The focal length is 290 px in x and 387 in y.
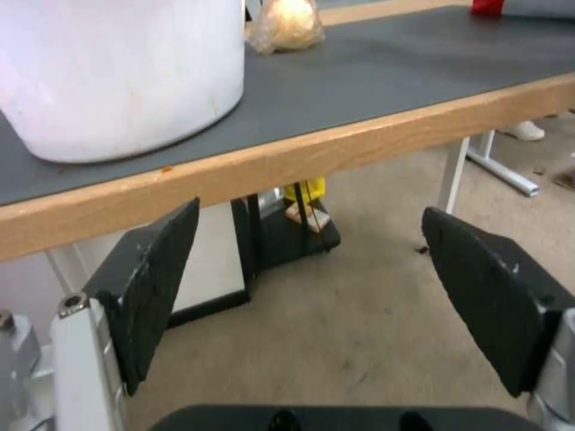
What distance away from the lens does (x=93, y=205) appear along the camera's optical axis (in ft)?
0.623

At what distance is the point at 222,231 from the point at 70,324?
1007 millimetres

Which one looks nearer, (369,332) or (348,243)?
(369,332)

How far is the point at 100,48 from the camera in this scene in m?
0.171

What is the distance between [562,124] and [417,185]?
1299 mm

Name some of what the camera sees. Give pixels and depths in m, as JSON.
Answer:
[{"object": "bowl", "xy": [119, 72], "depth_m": 0.181}]

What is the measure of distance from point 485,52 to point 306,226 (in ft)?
3.354

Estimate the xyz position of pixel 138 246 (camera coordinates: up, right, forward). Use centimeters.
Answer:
(-0.7, -4.8, 9.4)

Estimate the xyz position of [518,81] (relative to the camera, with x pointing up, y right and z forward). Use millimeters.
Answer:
(95, 215, 266)

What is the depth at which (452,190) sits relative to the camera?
3.671 feet

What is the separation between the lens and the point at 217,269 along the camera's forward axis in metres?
1.110

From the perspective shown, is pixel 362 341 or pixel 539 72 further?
pixel 362 341

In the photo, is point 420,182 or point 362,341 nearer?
point 362,341

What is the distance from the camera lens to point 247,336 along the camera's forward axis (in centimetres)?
106.2

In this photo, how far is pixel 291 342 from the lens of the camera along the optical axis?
1024 millimetres

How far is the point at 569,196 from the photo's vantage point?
1444mm

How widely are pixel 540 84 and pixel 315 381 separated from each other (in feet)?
2.725

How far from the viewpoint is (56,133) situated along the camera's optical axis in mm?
200
